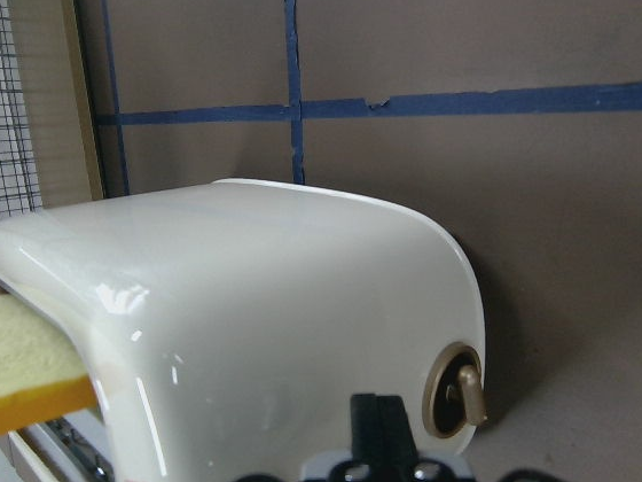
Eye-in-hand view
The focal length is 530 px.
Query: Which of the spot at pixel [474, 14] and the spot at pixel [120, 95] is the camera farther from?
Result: The spot at pixel [120, 95] is farther.
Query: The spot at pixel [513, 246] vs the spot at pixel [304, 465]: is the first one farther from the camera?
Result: Yes.
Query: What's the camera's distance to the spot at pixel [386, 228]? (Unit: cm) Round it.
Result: That's 22 centimetres.
